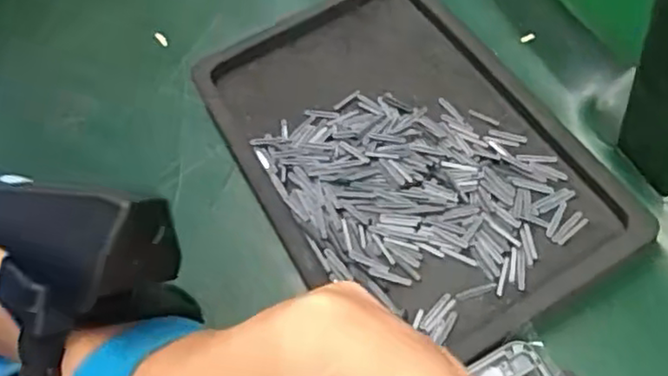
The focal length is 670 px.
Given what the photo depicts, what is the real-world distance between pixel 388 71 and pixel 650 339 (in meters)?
0.211

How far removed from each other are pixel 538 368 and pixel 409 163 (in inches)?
5.17

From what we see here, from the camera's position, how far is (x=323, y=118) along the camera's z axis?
15.18 inches

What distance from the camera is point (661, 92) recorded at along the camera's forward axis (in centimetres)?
27.7

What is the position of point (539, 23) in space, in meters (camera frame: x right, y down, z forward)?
(0.128, -0.103, 0.398)

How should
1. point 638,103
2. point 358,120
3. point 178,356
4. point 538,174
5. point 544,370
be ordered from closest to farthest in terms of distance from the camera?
point 178,356
point 544,370
point 638,103
point 538,174
point 358,120

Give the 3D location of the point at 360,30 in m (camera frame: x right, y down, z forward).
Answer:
(0.018, -0.101, 0.425)

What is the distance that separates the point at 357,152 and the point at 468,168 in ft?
0.199

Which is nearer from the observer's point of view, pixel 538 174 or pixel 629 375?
pixel 629 375

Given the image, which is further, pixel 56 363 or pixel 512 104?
pixel 512 104

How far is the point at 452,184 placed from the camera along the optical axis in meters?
0.340

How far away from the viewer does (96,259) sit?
21.5 cm

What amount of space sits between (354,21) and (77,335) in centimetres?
27.1

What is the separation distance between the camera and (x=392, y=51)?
0.409 metres

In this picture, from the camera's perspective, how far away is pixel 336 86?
0.403 meters

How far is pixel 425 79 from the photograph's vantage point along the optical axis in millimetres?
389

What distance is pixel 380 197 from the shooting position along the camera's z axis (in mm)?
346

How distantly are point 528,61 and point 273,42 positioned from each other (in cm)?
16.2

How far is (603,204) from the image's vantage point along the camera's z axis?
0.316 meters

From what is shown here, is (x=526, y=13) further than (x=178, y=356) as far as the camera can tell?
Yes

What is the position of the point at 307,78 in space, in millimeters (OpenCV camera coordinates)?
(-14, -68, 413)

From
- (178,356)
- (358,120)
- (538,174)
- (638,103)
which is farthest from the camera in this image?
(358,120)

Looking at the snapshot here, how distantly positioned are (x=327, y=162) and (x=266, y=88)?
7.5cm
